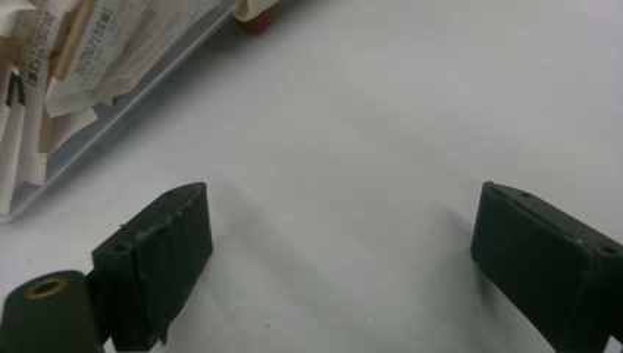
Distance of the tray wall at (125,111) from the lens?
Measured from the camera, the tray wall at (125,111) is 0.111 m away.
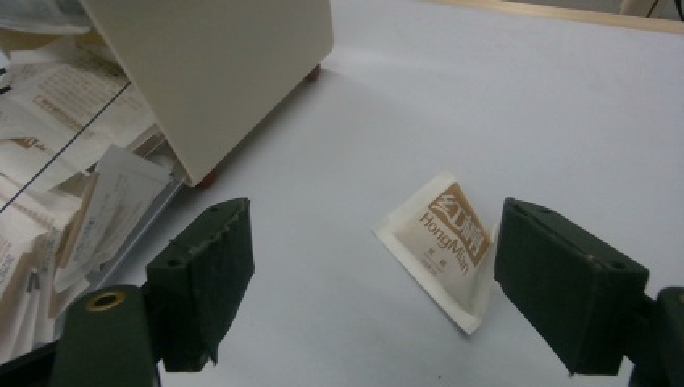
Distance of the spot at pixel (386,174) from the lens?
Measured from the camera, the spot at pixel (386,174) is 0.208 m away.
